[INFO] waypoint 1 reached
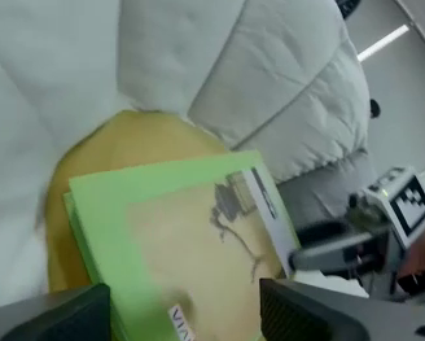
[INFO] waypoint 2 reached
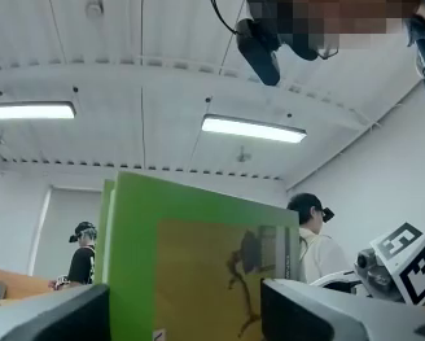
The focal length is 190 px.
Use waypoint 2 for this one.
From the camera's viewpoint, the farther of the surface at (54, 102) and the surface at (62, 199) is the surface at (62, 199).
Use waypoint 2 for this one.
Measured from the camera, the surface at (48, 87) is 1.48 m away.
